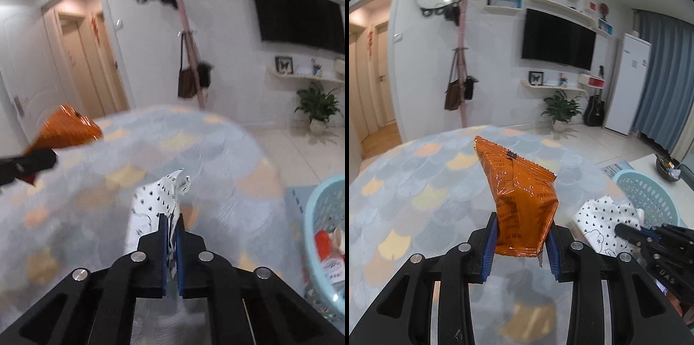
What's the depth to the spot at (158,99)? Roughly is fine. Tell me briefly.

Its depth is about 172 centimeters.

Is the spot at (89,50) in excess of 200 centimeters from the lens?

yes

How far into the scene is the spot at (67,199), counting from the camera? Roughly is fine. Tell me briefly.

Estimated at 22 centimeters.

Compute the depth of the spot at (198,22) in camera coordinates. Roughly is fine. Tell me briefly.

About 121 centimeters.

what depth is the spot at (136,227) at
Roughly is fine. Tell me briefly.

The depth is 15 centimeters.

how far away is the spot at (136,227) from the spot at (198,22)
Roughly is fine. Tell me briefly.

I'd say 173 centimeters.

